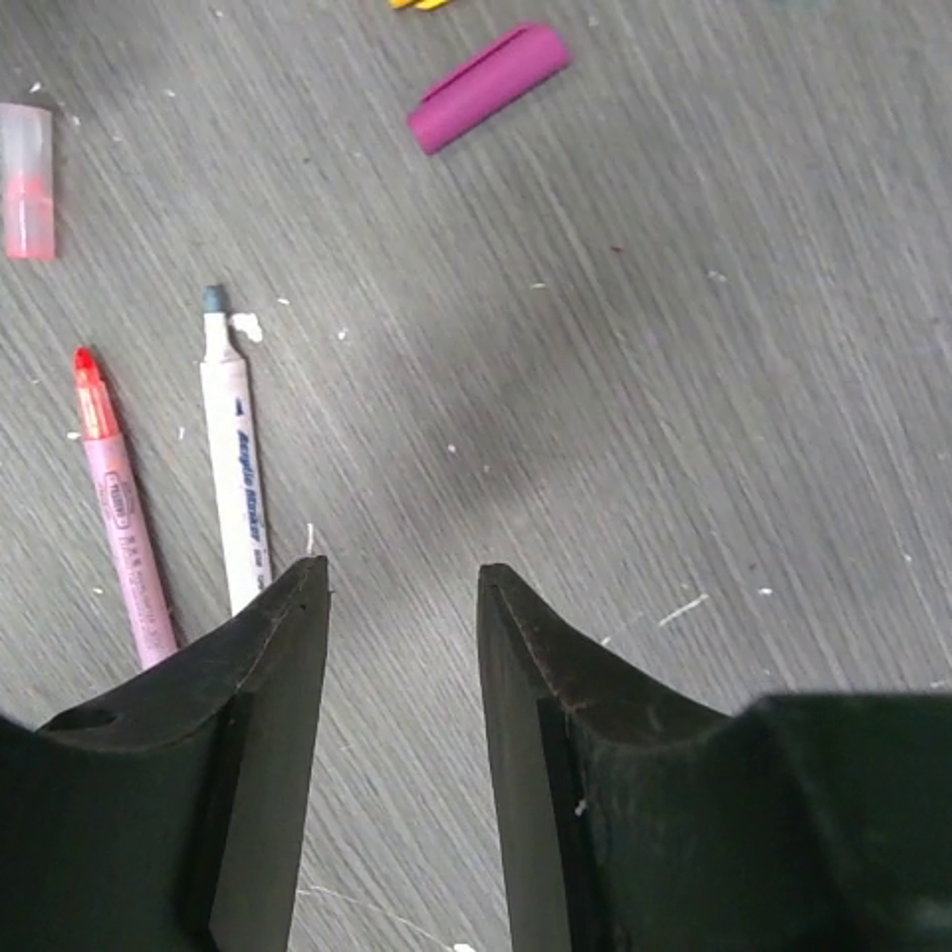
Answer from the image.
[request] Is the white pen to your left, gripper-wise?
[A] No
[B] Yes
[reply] B
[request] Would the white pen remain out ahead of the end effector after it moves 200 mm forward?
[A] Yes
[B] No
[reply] B
